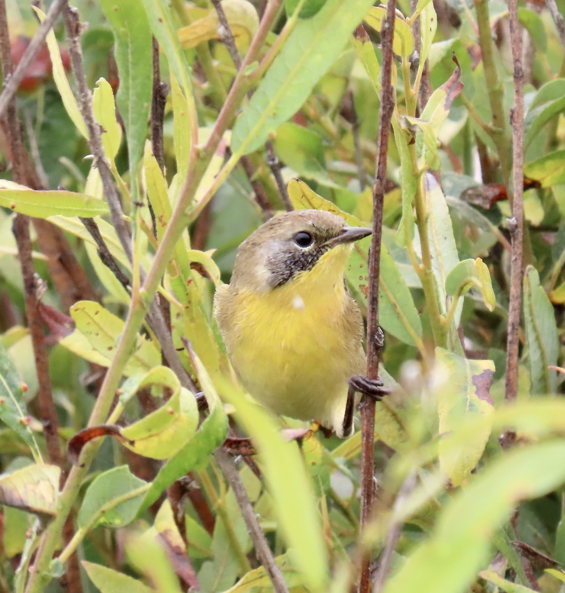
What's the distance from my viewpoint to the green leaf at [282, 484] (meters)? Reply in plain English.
I'd say 0.243 m.
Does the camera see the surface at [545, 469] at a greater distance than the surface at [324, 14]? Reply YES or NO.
NO
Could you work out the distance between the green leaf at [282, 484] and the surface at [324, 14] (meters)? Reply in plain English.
About 0.122 m, straight-line.
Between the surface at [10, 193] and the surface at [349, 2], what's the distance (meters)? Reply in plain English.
The distance is about 0.111 m.
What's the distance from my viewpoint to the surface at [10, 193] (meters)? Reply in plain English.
Depth: 0.348 m.
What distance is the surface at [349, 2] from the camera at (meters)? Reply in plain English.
About 0.304 m.
